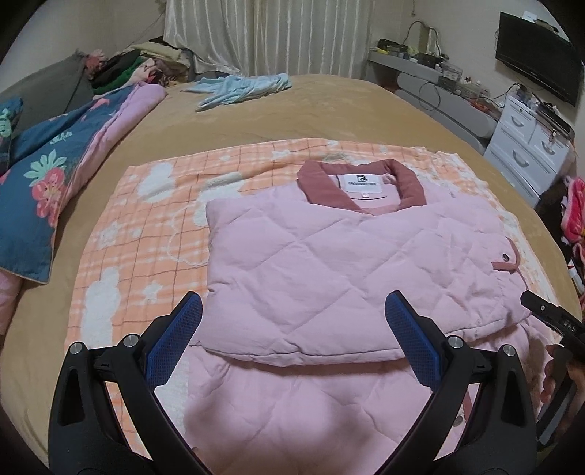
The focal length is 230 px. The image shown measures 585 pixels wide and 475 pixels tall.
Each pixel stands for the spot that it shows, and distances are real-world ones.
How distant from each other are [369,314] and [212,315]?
146mm

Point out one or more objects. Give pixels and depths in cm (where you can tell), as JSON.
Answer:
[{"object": "light blue garment", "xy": [241, 90], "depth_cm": 78.5}, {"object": "curtains", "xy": [263, 37]}, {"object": "blue floral quilt", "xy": [37, 197]}, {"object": "pink quilted jacket", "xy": [329, 263], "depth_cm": 22.5}, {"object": "white dresser", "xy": [530, 143]}, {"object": "orange checked blanket", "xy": [146, 219], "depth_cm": 35.0}]

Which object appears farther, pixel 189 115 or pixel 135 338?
pixel 189 115

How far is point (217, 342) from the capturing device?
0.610 feet

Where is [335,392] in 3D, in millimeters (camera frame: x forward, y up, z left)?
(174, -153, -41)

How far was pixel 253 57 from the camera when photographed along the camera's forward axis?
182.2cm

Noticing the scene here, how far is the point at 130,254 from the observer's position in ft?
0.989

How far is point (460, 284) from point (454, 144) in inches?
28.52

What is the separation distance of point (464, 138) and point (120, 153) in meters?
1.934

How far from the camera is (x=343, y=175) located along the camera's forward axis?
1.326ft

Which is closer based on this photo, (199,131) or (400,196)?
(400,196)

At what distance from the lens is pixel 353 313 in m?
0.187

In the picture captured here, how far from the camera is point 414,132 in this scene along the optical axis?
66.0 cm

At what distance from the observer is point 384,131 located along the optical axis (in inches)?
24.61

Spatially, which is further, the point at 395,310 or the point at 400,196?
the point at 400,196

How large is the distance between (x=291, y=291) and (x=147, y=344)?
0.152 meters

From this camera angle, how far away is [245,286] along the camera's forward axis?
8.22 inches

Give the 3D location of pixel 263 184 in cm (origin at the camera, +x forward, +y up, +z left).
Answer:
(42.0, 9.1, 5.5)
